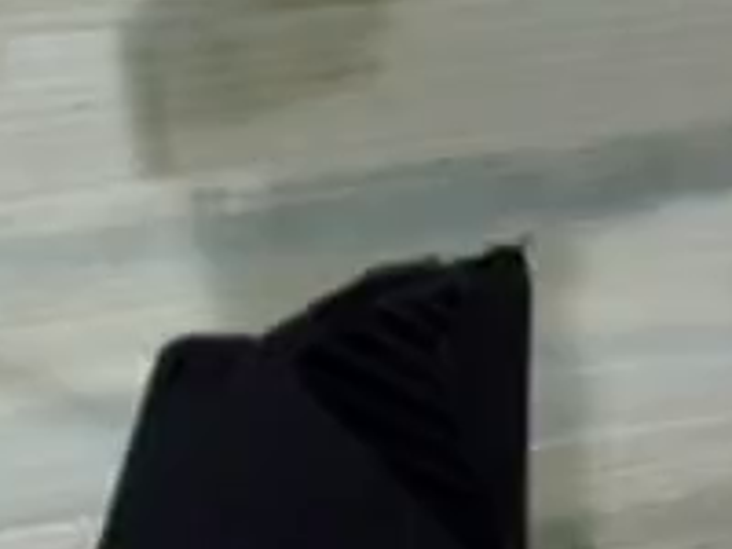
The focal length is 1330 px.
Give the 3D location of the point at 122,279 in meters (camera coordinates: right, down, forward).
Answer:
(-0.064, 0.001, 0.369)

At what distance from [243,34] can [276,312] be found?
0.079 metres

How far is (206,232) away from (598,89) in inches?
4.48

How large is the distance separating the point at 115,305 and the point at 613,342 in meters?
0.143

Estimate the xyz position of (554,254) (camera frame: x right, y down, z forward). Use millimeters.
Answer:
(55, -6, 381)

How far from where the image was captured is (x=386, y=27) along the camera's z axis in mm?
350

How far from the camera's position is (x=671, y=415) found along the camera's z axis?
1.337 feet

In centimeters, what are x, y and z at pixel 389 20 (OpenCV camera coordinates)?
(0.7, -6.7, 34.9)

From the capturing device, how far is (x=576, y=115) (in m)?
0.366

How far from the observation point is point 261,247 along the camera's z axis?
37.0 cm

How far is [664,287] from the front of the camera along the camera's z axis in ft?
1.280

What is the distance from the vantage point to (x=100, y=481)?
1.283 ft

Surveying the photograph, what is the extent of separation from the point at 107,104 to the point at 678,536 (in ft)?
0.732

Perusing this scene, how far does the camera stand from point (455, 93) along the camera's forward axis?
35.9cm

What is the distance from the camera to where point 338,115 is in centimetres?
35.8

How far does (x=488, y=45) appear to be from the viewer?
1.164 feet
